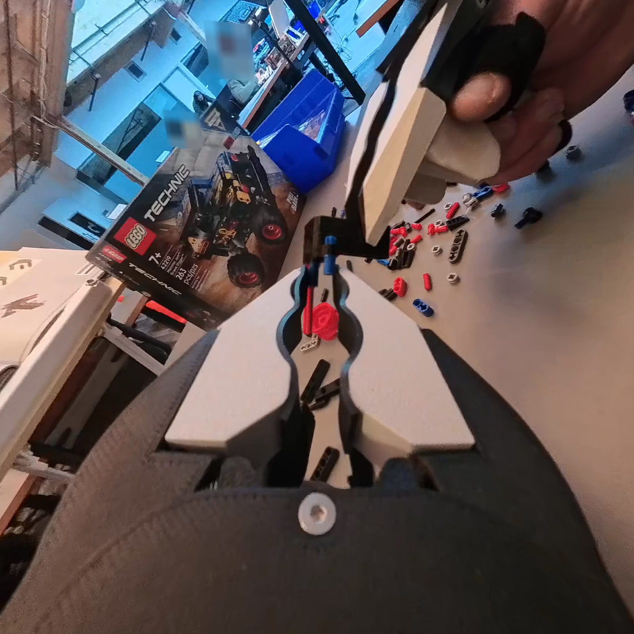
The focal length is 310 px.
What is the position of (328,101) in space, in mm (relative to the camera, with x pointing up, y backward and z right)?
(412, -558, 24)

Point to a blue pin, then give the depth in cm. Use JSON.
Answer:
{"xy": [329, 250], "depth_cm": 13.0}

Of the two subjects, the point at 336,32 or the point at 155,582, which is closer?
the point at 155,582

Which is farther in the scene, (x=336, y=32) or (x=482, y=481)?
(x=336, y=32)

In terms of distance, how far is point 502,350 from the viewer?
17.4 centimetres

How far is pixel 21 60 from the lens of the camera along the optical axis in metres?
4.342

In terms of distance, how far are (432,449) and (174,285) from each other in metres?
0.328

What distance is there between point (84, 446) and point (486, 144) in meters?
1.530

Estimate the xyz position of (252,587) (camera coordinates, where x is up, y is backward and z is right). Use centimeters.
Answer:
(-3.7, -4.4, -0.9)

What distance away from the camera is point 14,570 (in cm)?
148.9

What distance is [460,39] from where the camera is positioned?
112mm

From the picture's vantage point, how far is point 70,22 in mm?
3847

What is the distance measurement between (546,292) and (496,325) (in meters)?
0.032

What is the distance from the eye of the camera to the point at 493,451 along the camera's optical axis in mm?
63

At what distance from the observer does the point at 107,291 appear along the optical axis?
348 mm

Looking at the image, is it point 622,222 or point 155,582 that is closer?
point 155,582

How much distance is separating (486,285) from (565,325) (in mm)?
53

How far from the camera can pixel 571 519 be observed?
0.175 ft
